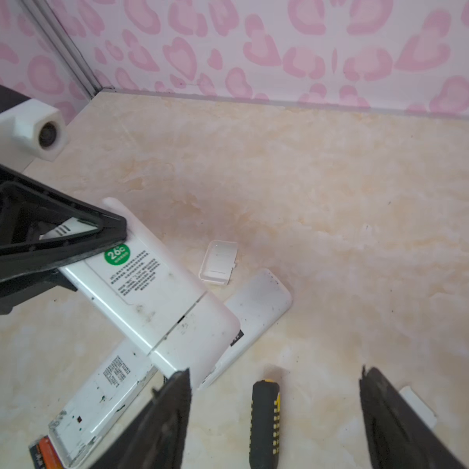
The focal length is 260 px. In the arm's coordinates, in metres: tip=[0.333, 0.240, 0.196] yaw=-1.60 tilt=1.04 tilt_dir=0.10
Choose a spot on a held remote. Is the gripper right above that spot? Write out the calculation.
Held remote: pixel (159, 300)
Going straight down, the gripper lands at: (311, 400)
Error right in the image ~ -0.081 m
Error up in the image ~ 0.050 m
Image right, in the arm's axes = (cos(yaw), sin(yaw)) = (cos(-1.60), sin(-1.60)) = (-0.029, -1.000)
Image up, in the arm's axes = (-sin(yaw), cos(yaw)) = (1.000, -0.029)
Move = error right * image right + error up * image up = -0.081 * (-0.029, -1.000) + 0.050 * (1.000, -0.029) = (0.052, 0.080) m
Goal = tip + move = (0.333, 0.240) + (0.052, 0.080) = (0.385, 0.320) m
Length of the move = sqrt(0.052**2 + 0.080**2) = 0.095 m
Lined up (within 0.02 m)? 0.095 >= 0.02, so no
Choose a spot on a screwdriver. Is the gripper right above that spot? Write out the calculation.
Screwdriver: pixel (265, 418)
Going straight down, the gripper lands at: (311, 400)
Error right in the image ~ -0.039 m
Error up in the image ~ -0.013 m
Image right, in the arm's axes = (cos(yaw), sin(yaw)) = (cos(-1.60), sin(-1.60)) = (-0.029, -1.000)
Image up, in the arm's axes = (-sin(yaw), cos(yaw)) = (1.000, -0.029)
Move = error right * image right + error up * image up = -0.039 * (-0.029, -1.000) + (-0.013) * (1.000, -0.029) = (-0.012, 0.039) m
Goal = tip + move = (0.333, 0.240) + (-0.012, 0.039) = (0.321, 0.279) m
Length of the move = sqrt((-0.012)**2 + 0.039**2) = 0.041 m
Lined up (within 0.02 m)? 0.041 >= 0.02, so no
